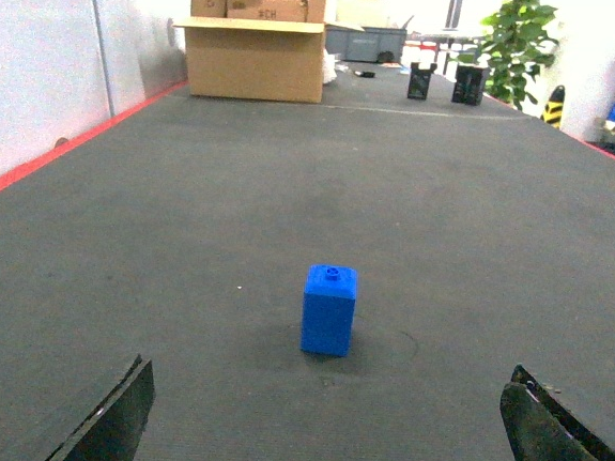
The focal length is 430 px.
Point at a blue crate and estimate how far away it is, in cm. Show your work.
Pixel: (332, 285)
Edge pixels: (325, 353), (332, 266)
Size in pixels = sqrt((332 - 325)^2 + (353 - 266)^2) = 87 px
Physical size ≈ 8.1 cm
Depth = focal length * physical size / size in pixels = 430 * 8.1 / 87 = 40.0 cm
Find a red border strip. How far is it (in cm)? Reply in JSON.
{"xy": [25, 169], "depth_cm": 80.1}
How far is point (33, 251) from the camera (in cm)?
53.6
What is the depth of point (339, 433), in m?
0.327
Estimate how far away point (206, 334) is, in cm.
41.6
